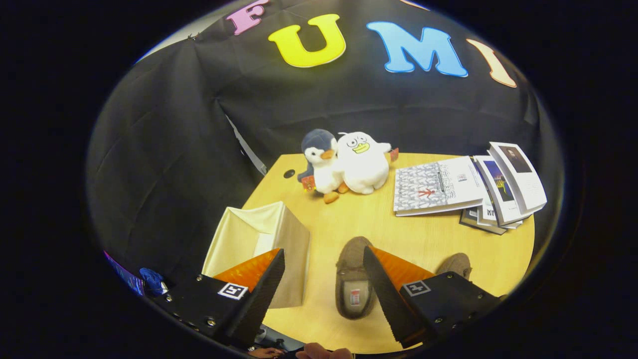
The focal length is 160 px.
[request] What is the depth value of the box at <259, 239> (meters)? Answer in a sentence.
[reply] The camera's distance to the box at <259, 239> comes out to 0.486m.
[request] Tell me how far into the scene the table at <438, 239> sits, measured from the camera. Answer in meters. Answer in a sentence.
[reply] Measured from the camera, the table at <438, 239> is 0.323m away.
[request] Does the surface at <435, 217> appear closer to the camera than the surface at <220, 198> in this picture?
[reply] yep
